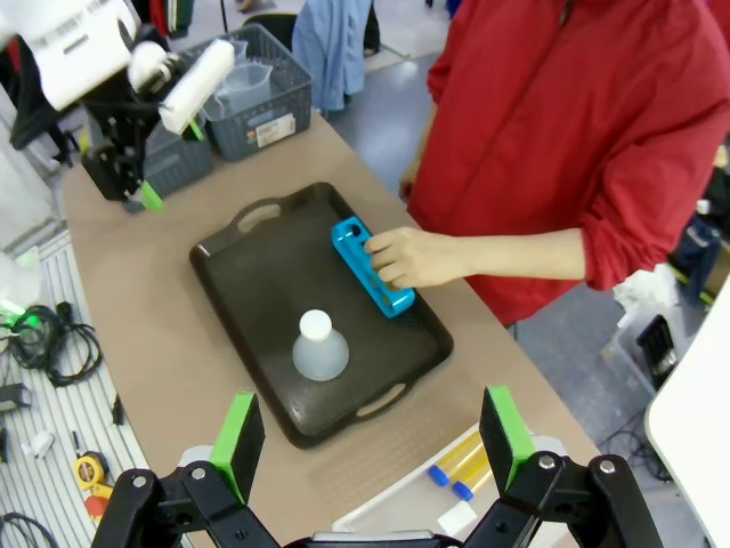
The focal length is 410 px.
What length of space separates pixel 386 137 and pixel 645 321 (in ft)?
5.059

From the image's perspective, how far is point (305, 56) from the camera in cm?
173.0

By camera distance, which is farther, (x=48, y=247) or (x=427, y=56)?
(x=427, y=56)

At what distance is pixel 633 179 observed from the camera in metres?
0.425

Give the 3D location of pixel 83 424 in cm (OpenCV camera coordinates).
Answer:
(-56.7, 28.6, 66.3)

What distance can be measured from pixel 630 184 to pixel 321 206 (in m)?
0.515

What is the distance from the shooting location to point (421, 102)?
2.246m

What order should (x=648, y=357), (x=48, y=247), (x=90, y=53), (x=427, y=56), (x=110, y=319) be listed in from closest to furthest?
(x=90, y=53) < (x=110, y=319) < (x=48, y=247) < (x=648, y=357) < (x=427, y=56)

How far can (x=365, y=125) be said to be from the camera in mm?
2122

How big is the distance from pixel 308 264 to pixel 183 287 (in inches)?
8.73

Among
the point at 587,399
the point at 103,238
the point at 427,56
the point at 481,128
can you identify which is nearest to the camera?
the point at 481,128

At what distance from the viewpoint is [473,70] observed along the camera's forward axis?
0.535m

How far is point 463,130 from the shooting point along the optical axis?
0.595 m

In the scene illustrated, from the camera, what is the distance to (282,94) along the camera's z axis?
70.7 centimetres

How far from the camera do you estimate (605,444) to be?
55.00 inches

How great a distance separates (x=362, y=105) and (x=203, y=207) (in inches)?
67.31

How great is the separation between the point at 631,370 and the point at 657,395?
3.460 feet

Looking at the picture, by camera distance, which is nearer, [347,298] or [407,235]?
[407,235]

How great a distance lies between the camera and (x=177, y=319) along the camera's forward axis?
2.094 ft

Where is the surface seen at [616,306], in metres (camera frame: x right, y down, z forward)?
(1.168, 0.115, 1.685)

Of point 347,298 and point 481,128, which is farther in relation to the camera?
point 347,298

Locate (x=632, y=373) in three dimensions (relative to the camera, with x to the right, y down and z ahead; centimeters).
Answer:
(113.9, 39.3, 148.4)

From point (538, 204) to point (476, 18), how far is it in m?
0.299
